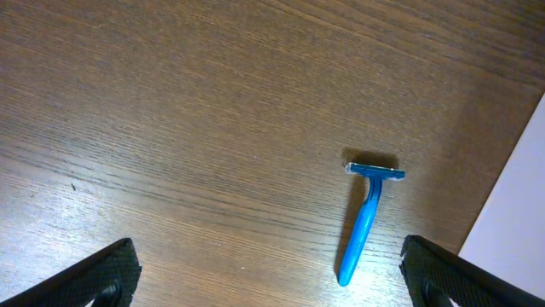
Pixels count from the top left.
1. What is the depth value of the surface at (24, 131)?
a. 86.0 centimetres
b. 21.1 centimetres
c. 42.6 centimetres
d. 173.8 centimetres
b
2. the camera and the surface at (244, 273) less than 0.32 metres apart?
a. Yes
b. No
a
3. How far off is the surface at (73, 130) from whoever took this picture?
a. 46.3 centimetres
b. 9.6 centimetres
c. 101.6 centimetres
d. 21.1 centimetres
d
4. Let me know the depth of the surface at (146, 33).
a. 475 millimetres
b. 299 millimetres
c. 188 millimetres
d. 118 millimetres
c
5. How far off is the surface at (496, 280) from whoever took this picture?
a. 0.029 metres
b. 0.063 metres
b
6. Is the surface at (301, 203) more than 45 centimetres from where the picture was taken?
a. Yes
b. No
b
